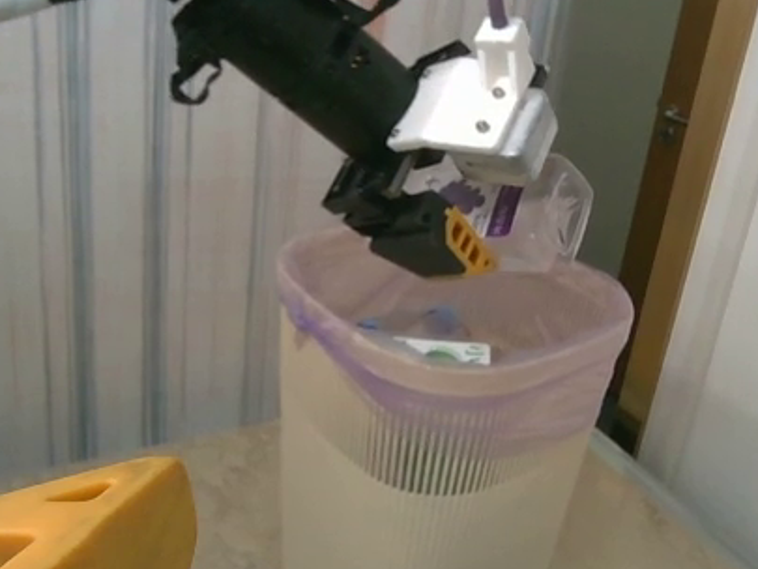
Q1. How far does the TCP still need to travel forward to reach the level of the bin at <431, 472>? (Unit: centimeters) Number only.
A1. 29.2

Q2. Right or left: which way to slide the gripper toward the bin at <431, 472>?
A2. left

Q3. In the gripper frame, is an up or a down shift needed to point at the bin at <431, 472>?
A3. down

